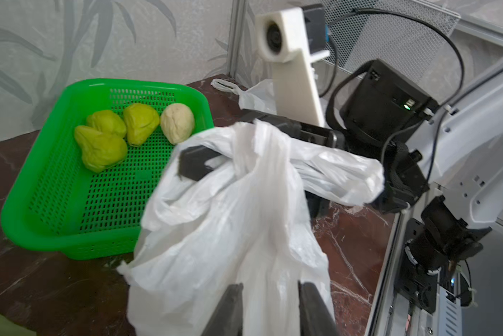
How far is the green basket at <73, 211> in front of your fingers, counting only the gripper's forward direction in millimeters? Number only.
248
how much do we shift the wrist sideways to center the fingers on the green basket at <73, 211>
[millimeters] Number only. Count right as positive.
-318
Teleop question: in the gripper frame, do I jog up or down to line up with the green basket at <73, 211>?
down
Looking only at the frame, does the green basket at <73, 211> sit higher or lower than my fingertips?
higher
